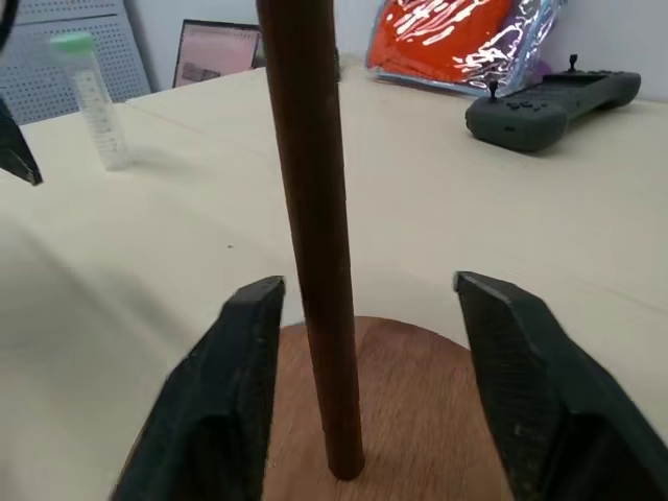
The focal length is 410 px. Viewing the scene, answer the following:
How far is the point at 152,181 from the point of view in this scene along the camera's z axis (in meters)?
0.38

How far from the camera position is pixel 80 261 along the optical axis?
0.909 feet

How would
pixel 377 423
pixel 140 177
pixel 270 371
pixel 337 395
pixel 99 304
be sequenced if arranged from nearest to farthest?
pixel 270 371 < pixel 337 395 < pixel 377 423 < pixel 99 304 < pixel 140 177

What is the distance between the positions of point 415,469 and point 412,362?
4.7cm

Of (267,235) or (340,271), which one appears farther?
(267,235)

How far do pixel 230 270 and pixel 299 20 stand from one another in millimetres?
207

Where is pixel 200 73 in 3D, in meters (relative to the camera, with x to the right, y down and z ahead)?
(-0.346, -0.477, 1.083)

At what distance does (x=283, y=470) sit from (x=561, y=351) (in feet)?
0.36

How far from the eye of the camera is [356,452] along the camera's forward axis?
0.13 metres

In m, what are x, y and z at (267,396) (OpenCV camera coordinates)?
(-0.012, 0.028, 0.079)

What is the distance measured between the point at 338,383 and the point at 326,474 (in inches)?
1.84

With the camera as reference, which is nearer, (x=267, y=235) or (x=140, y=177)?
(x=267, y=235)

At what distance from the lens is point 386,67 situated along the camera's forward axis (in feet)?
2.05

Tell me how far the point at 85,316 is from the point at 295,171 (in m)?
0.21

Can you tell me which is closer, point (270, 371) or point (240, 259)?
point (270, 371)

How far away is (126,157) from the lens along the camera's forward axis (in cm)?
41.8

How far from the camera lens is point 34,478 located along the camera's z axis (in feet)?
0.51

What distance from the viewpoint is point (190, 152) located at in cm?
43.8

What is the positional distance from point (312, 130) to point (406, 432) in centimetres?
12.1

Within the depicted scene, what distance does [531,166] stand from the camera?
1.200 feet

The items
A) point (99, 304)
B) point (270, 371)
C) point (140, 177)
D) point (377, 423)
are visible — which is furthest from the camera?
point (140, 177)

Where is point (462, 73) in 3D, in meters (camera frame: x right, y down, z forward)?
(0.176, -0.238, 0.541)

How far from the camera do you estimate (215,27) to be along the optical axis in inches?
40.36
